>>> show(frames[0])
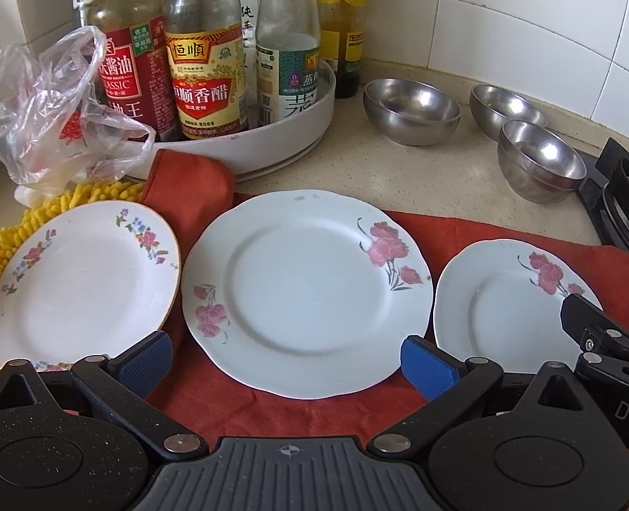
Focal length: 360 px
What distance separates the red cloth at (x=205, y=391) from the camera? About 7.9 inches.
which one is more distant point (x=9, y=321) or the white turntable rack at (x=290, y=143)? The white turntable rack at (x=290, y=143).
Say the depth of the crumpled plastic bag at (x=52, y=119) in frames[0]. About 7.0 inches.
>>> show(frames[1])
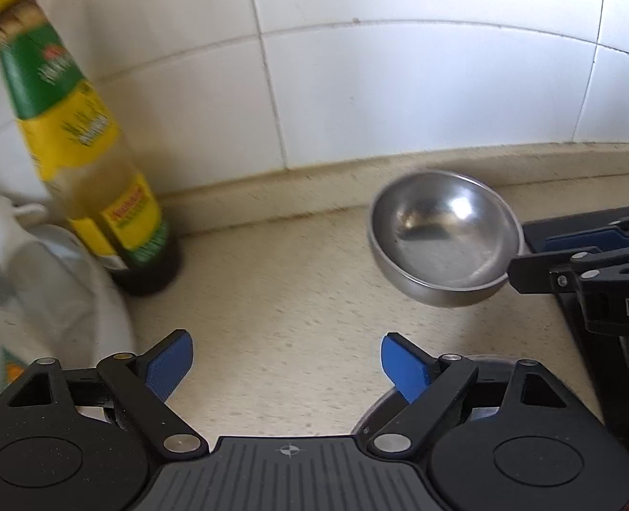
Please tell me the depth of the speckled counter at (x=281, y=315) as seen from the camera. About 10.5 inches.
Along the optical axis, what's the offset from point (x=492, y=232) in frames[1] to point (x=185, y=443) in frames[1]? About -7.5 inches.
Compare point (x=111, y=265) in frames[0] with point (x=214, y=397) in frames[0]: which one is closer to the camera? Point (x=214, y=397) in frames[0].
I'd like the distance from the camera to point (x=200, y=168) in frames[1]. About 11.5 inches.
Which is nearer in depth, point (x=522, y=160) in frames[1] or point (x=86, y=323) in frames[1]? Point (x=86, y=323) in frames[1].
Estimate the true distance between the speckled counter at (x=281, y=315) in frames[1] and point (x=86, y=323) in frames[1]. About 5.6 inches.
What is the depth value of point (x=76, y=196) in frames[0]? About 10.3 inches.
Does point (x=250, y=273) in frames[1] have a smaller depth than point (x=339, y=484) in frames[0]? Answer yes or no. No.
